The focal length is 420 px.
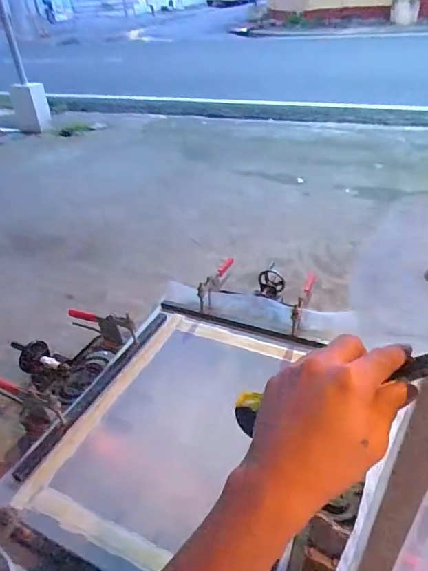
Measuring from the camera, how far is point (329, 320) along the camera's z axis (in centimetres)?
138.4

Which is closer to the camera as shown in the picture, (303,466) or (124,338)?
(303,466)

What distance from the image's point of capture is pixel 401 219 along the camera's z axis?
2093 mm

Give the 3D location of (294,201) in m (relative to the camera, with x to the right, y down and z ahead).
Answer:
(0.438, -0.457, 2.286)

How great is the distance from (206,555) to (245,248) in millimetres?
1645

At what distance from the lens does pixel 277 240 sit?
1903 millimetres

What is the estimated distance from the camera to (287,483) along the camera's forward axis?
263 millimetres

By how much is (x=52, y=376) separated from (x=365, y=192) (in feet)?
6.225

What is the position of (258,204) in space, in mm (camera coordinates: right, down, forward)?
(242, -441, 2280)

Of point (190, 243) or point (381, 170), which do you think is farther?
point (381, 170)

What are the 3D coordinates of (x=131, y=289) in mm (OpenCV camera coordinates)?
(-340, 16, 1715)

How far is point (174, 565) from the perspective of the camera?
27.6cm

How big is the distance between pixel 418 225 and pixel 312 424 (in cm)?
204.3

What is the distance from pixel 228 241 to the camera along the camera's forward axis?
1.892 metres

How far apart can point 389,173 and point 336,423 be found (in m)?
2.502

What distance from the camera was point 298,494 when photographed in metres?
0.258

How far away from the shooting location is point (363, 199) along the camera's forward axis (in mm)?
2261

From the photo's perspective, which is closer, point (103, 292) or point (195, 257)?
point (103, 292)

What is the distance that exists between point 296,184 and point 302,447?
228.5cm

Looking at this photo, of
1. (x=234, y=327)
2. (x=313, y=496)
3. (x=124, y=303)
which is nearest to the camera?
(x=313, y=496)

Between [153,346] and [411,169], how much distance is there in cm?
199.9

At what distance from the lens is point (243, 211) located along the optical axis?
87.27 inches

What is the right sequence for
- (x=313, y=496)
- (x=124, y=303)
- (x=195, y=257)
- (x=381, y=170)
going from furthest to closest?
(x=381, y=170), (x=195, y=257), (x=124, y=303), (x=313, y=496)
